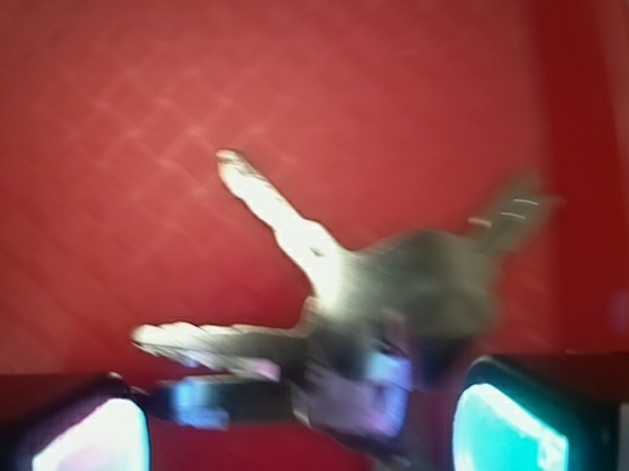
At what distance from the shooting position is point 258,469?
2.94 inches

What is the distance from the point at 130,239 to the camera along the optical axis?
0.073 meters

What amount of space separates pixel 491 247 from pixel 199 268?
2.33 inches

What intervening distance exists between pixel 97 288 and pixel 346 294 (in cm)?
4.7

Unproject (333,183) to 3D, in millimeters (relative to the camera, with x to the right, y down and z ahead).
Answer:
(4, -10, 80)

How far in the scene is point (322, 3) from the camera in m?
0.082

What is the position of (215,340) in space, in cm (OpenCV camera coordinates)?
(-1.9, 2.0, 7.4)

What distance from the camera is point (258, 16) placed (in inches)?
3.12

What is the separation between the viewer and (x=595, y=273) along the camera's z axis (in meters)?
0.085

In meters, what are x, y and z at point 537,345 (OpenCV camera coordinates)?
(0.048, 0.023, 0.086)

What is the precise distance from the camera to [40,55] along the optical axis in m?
0.071

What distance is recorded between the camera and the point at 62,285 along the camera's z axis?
0.070m

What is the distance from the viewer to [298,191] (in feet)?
0.258

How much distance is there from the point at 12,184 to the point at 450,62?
0.299 feet

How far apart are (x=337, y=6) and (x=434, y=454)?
93mm

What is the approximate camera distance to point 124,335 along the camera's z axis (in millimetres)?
71

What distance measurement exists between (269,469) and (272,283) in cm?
3.7

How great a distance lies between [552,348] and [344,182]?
57 millimetres
